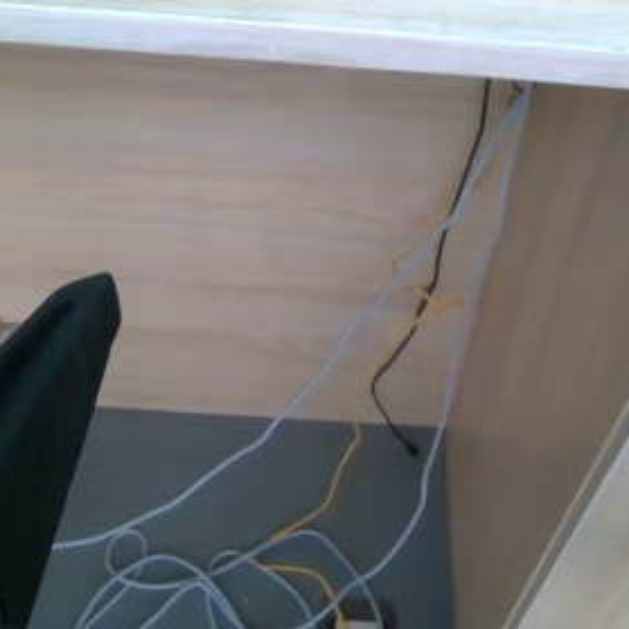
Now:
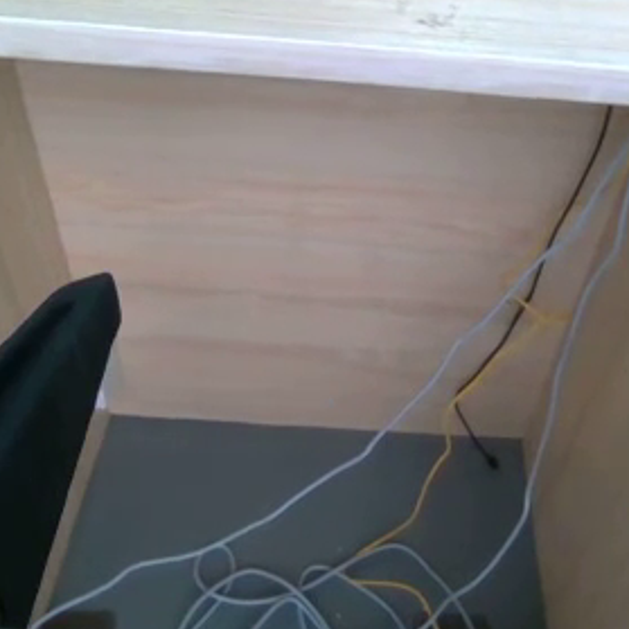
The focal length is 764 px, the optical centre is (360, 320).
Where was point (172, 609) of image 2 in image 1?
[80, 593]
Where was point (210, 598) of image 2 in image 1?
[118, 582]
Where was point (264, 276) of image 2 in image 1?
[169, 262]
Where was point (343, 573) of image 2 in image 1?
[253, 559]
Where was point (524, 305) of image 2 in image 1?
[423, 292]
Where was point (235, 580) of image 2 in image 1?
[145, 565]
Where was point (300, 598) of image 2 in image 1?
[208, 583]
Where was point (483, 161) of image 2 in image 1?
[370, 146]
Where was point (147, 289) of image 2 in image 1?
[56, 275]
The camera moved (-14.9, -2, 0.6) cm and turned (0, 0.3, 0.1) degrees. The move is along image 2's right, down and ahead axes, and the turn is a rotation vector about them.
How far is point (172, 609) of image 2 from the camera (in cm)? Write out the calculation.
In image 1: (80, 593)
Lens distortion: small
With the camera's turn undone = (80, 593) rotated by (0, -0.3, -0.1) degrees = (76, 594)
Disparity in x = 76 - 172 = -96 px
Pixels from centre = 76 - 360 = -284 px
Depth = (focal length × move right - pixels from centre × move ahead) / disparity = (764 × (-14.9) - (-284) × 0.6) / (-96) = (-11383.6 - (-170.4)) / (-96) = -11213.2 / (-96) = 116.8 cm
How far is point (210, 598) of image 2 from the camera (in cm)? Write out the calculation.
In image 1: (118, 582)
Lens distortion: small
With the camera's turn undone = (118, 582) rotated by (0, -0.3, -0.1) degrees = (114, 583)
Disparity in x = 114 - 210 = -96 px
Pixels from centre = 114 - 360 = -246 px
Depth = (focal length × move right - pixels from centre × move ahead) / disparity = (764 × (-14.9) - (-246) × 0.6) / (-96) = (-11383.6 - (-147.6)) / (-96) = -11236 / (-96) = 117.0 cm
